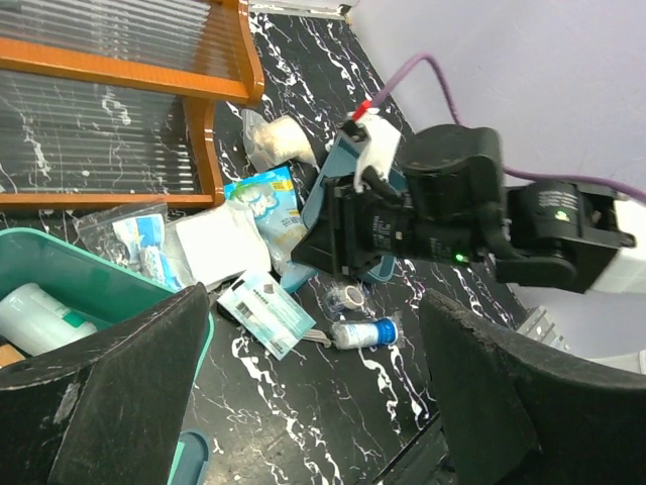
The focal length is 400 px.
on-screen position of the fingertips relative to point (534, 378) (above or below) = above
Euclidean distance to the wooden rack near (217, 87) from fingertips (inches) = 10.7
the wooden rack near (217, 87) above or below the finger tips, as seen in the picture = above
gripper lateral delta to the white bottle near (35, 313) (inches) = left: 8.6
